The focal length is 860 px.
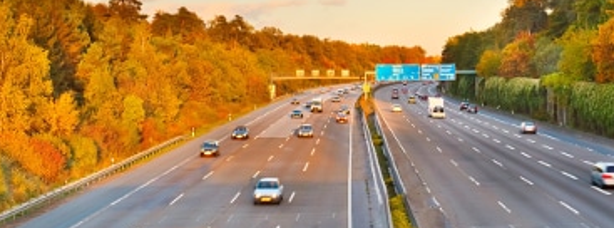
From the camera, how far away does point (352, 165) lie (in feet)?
193

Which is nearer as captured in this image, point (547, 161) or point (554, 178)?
point (554, 178)

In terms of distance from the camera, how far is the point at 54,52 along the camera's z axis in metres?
81.6

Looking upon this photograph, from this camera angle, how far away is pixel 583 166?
54.8m

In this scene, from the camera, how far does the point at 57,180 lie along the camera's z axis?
181 ft

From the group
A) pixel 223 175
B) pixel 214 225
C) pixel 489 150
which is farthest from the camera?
pixel 489 150

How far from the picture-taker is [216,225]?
120 feet

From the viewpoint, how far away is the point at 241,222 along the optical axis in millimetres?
37250

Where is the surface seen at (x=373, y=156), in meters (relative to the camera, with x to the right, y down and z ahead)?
(4.52, 2.87, 57.47)

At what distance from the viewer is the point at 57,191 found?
4506cm

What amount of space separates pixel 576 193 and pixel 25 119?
121 feet

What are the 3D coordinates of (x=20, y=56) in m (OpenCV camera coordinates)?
(-19.68, -3.99, 60.51)

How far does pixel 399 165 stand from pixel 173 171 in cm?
1495

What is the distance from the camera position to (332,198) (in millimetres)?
43720

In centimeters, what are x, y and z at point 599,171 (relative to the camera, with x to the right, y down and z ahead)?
(1534, 303, 4407)

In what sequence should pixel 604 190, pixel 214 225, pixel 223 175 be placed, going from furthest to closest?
pixel 223 175 → pixel 604 190 → pixel 214 225

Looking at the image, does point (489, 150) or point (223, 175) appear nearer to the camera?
point (223, 175)

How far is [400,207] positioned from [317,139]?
42888 millimetres

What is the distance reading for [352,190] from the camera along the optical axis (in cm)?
4665

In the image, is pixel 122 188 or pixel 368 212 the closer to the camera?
pixel 368 212

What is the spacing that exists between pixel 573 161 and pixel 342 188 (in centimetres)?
1937

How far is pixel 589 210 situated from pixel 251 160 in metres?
31.5

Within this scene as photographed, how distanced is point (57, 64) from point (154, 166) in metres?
24.1
